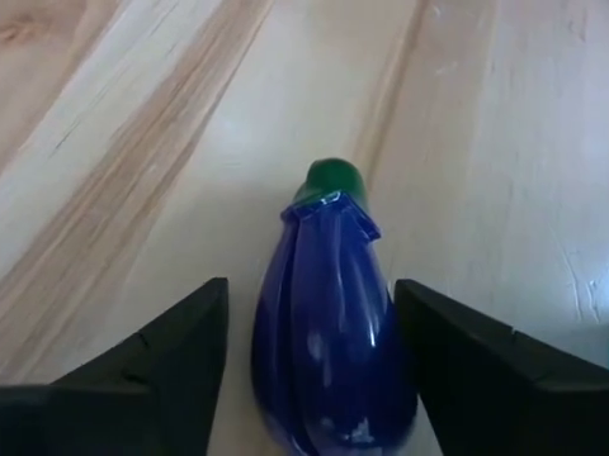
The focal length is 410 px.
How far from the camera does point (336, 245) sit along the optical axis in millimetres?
92

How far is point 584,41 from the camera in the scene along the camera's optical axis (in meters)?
0.189

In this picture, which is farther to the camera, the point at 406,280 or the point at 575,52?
the point at 575,52

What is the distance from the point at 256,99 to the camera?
0.445ft

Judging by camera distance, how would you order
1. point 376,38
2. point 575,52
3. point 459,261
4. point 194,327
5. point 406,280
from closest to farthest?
point 194,327 → point 406,280 → point 459,261 → point 376,38 → point 575,52

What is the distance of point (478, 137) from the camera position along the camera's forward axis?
15.3cm

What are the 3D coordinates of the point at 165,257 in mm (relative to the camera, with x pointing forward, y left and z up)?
(110, 38, -8)

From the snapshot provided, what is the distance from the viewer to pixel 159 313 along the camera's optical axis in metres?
0.105

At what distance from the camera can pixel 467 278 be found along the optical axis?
13.1cm

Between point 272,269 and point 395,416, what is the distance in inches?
1.63

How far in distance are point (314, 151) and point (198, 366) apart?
0.079m

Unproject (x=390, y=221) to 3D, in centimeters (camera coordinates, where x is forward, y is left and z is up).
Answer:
(13.2, -2.7, 0.2)

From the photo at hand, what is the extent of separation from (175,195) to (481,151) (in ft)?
0.352

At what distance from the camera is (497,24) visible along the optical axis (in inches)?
7.05

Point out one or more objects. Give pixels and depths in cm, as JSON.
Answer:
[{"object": "eggplant", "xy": [331, 322], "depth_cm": 8.7}]

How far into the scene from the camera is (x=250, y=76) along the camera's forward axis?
0.138 meters

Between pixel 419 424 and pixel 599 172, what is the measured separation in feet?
0.396

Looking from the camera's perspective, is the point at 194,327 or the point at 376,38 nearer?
the point at 194,327
